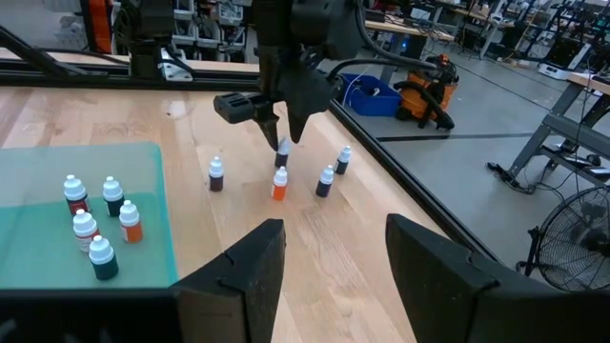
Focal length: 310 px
Operator: Looking at this frame, how far are the fingertips from the small food coloring bottle at column 280, row 179?
Options: 166 mm | 525 mm | 93 mm | 295 mm
Robot: 295 mm
